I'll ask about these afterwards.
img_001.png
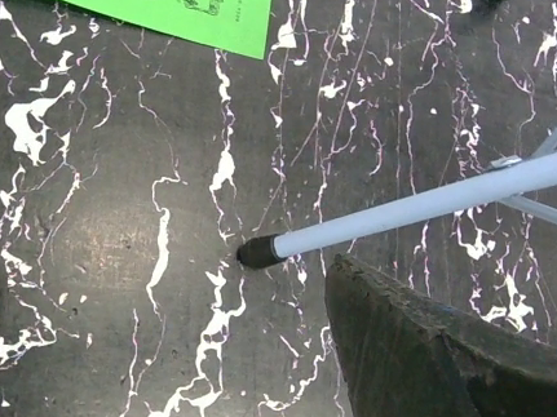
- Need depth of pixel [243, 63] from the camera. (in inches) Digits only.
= 15
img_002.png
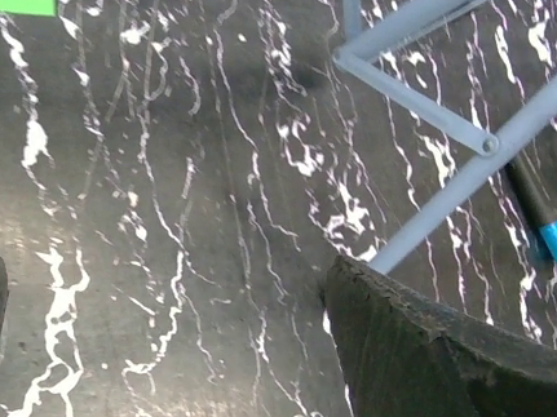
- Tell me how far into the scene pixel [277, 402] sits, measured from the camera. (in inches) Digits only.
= 14
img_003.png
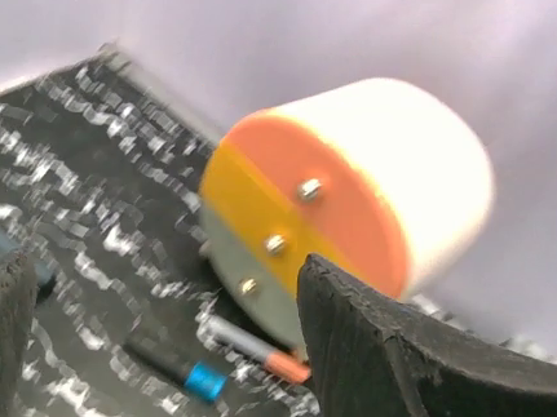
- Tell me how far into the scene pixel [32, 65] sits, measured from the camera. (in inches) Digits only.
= 30
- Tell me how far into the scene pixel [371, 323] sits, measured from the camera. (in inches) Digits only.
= 4
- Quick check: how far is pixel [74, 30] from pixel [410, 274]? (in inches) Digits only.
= 24
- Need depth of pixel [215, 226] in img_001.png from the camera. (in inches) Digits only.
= 14
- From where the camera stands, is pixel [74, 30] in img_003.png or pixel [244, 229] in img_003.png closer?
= pixel [244, 229] in img_003.png
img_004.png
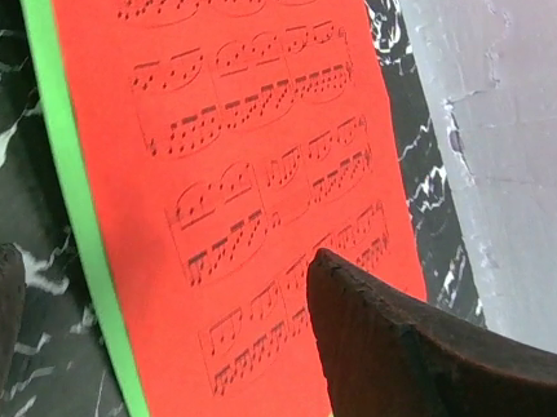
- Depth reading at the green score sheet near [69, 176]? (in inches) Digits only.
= 6
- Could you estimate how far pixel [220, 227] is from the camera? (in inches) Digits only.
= 8
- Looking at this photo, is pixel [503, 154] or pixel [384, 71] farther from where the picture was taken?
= pixel [503, 154]
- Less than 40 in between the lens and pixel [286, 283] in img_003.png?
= yes
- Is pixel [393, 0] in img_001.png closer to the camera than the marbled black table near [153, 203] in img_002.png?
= no
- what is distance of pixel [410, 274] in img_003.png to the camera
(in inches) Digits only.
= 19
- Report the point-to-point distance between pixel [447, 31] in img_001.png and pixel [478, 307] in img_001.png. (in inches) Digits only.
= 8
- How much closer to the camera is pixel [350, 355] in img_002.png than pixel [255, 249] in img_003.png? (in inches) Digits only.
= 17
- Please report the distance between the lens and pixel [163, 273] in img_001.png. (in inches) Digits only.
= 13
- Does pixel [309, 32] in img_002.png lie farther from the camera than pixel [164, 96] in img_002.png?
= yes
